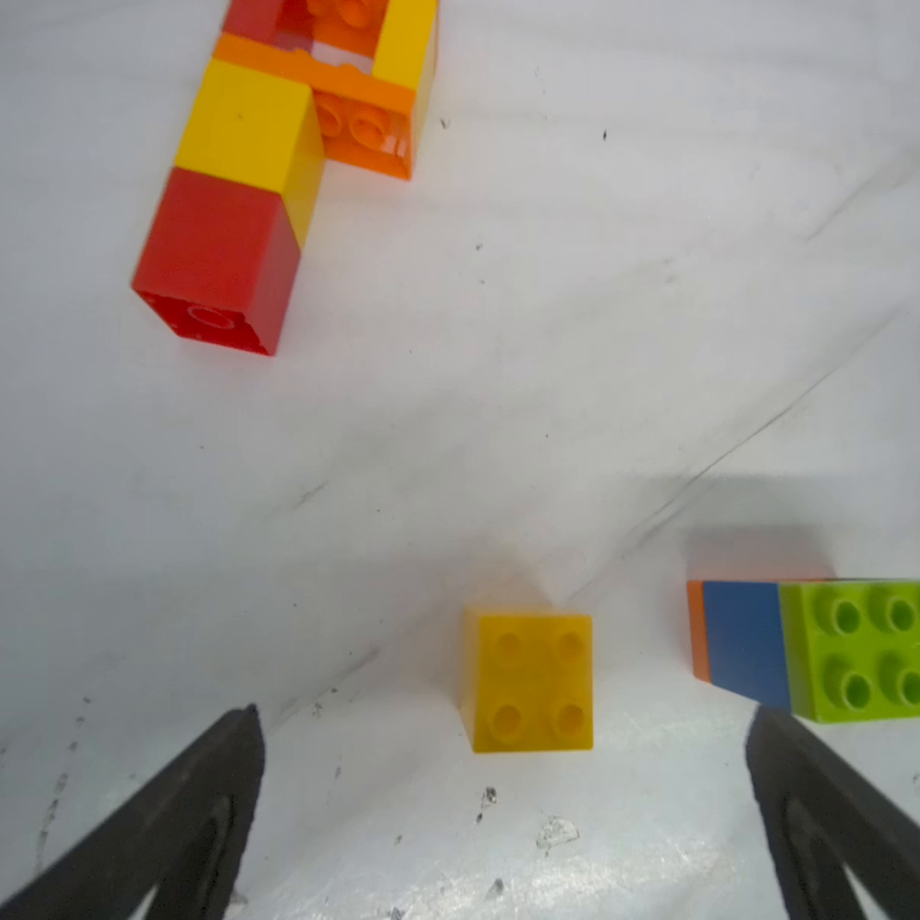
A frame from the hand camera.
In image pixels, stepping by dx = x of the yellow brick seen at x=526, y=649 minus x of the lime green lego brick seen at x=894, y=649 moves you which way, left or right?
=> left
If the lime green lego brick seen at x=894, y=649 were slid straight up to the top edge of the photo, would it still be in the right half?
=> yes
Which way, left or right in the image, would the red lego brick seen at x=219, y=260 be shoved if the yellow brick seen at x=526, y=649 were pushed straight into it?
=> left
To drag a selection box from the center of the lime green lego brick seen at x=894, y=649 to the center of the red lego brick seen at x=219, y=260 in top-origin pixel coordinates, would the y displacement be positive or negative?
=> negative
